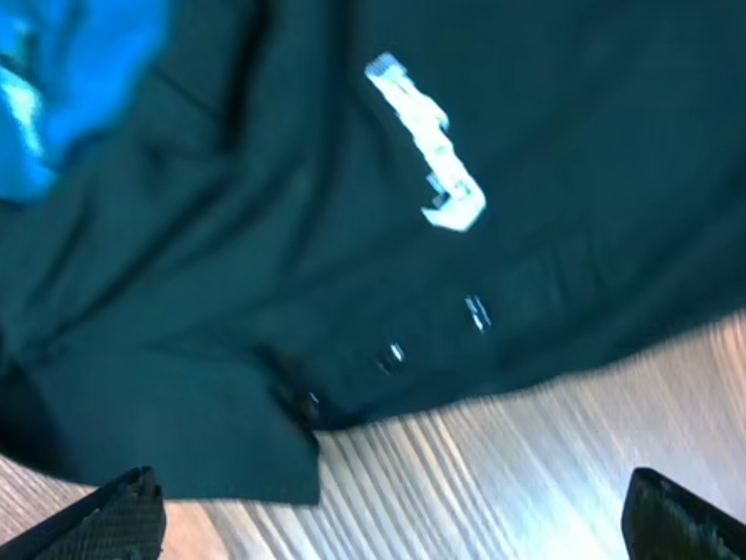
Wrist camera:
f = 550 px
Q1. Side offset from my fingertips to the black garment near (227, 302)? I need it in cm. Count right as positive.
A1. -5.8

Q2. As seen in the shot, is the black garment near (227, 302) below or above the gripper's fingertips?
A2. above

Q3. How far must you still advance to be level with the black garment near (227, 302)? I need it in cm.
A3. 9.6

